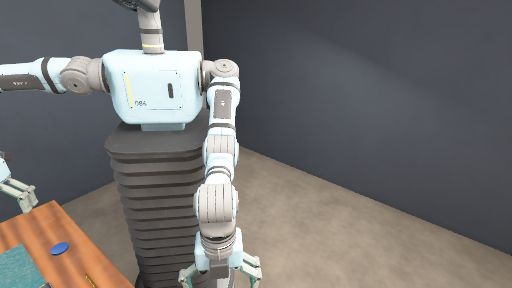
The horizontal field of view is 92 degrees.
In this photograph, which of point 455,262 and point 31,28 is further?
point 455,262

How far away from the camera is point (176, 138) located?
0.795m

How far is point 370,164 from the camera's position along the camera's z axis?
2.163 metres

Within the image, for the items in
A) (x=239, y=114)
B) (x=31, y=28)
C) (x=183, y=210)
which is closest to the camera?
(x=183, y=210)

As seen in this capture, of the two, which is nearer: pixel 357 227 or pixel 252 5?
pixel 357 227

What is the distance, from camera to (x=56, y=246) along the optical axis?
0.821 m

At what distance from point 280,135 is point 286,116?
0.773ft

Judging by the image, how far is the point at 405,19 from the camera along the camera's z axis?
5.453 ft

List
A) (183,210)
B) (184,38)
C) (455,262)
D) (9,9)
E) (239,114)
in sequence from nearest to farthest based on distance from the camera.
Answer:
(183,210)
(9,9)
(455,262)
(184,38)
(239,114)

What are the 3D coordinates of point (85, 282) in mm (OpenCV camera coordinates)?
(-505, 410, 728)

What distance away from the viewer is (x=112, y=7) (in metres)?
1.883

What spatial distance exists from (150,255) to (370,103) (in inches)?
72.90

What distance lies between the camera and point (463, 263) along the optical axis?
1.705 metres

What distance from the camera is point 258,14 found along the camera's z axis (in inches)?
90.22

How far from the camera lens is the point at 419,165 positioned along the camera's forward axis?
1.931 metres

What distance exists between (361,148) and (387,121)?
1.057 feet

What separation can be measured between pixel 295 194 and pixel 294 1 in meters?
1.677

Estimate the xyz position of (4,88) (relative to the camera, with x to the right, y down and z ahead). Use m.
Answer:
(-0.706, -0.156, 0.690)

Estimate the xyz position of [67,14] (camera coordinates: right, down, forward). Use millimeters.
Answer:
(-1289, -885, 1681)

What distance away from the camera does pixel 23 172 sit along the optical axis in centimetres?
175.4

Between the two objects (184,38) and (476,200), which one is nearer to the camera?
(476,200)

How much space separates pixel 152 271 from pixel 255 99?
79.16 inches

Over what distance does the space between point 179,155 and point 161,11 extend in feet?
6.565
